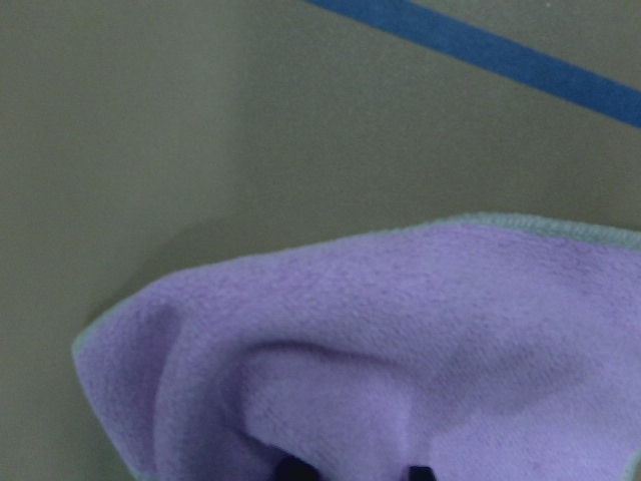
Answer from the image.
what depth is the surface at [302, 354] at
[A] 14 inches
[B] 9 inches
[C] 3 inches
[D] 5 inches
D
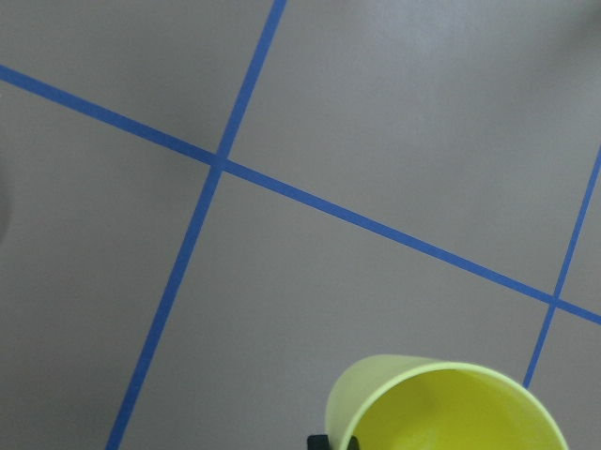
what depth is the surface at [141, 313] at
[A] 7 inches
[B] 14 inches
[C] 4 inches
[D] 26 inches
B
